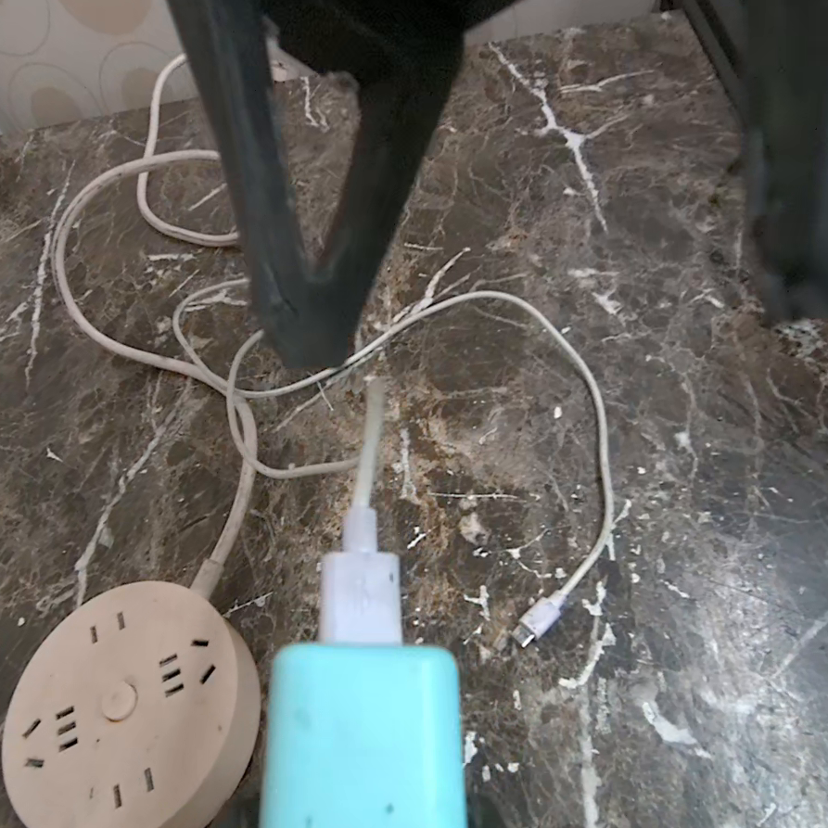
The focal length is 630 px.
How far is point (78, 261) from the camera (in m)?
0.49
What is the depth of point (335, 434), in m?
0.34
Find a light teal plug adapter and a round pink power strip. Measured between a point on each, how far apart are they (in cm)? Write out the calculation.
Light teal plug adapter: pixel (365, 804), depth: about 7.7 cm
Round pink power strip: pixel (131, 722), depth: about 24.8 cm
Gap in the image plane: about 10.6 cm
Depth gap = 24.8 - 7.7 = 17.1 cm
Total distance = sqrt(gap in the image plane^2 + depth gap^2) = sqrt(10.6^2 + 17.1^2) = 20.1 cm
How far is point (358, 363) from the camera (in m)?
0.37
